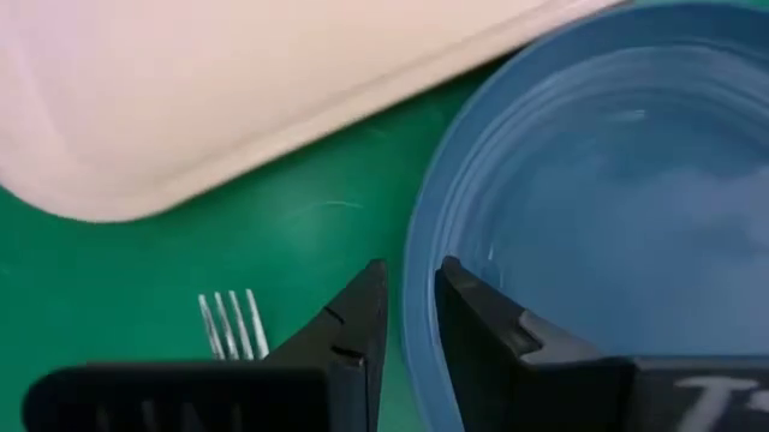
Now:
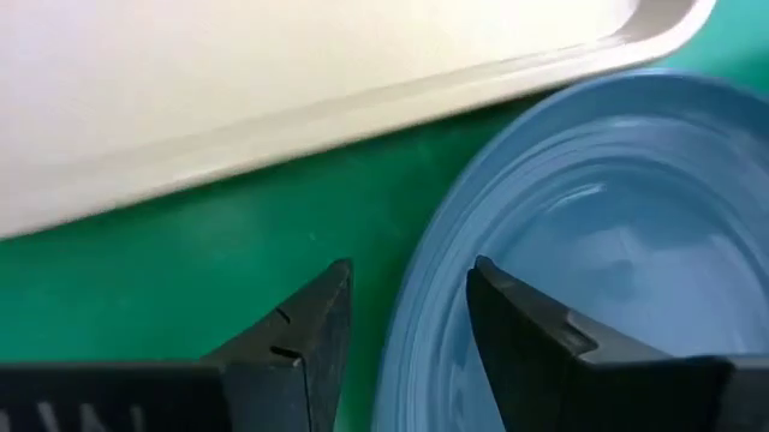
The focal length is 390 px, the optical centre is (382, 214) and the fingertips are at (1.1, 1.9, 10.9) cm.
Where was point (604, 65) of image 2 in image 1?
[579, 13]
